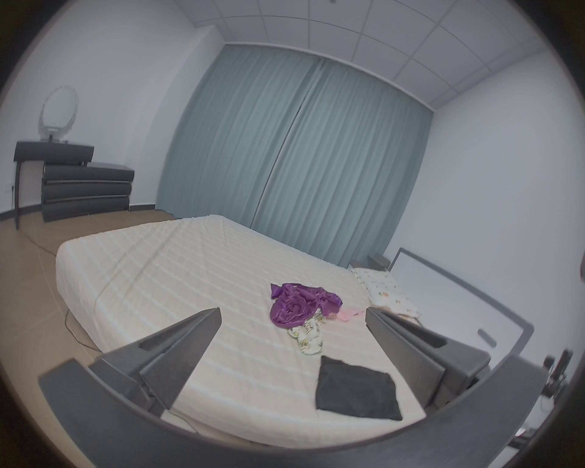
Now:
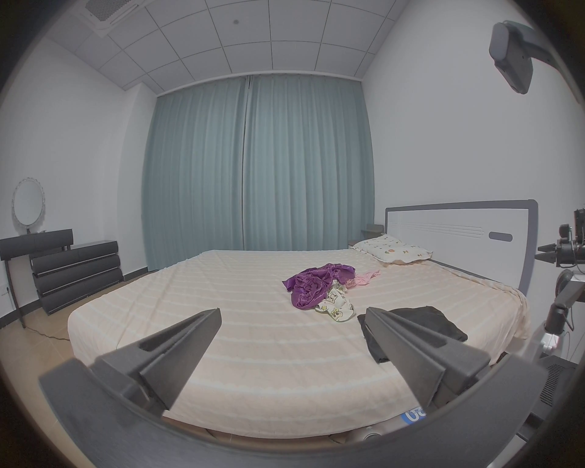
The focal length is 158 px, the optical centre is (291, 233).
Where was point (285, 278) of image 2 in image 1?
[275, 281]
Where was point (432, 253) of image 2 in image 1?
[421, 315]
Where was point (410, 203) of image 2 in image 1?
[425, 256]
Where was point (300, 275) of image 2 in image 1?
[289, 287]
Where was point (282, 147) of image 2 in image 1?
[328, 144]
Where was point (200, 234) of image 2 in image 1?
[216, 194]
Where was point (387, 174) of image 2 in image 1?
[417, 216]
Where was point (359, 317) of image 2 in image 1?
[322, 358]
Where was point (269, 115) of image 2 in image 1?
[328, 105]
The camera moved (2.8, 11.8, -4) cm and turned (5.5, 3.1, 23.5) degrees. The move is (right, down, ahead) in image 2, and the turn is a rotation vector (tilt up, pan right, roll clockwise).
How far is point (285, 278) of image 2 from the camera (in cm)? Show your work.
Same point in image 1: (275, 281)
Lens distortion: small
Without the rotation = (275, 281) rotated by (-5.5, -3.1, -23.5) degrees = (290, 302)
Parallax in y = 302 - 278 = 24 px
Pixels from centre = 302 - 233 = 69 px
Depth = (focal length * move down - pixels from centre * move ahead) / parallax = (158 * 11.8 - 69 * (-4)) / 24 = (1864.4 - (-276)) / 24 = 2140.4 / 24 = 89.2 cm
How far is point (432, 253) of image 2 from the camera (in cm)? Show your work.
Same point in image 1: (421, 315)
Lens distortion: too large to triangulate
Estimated depth ~ 96.0 cm
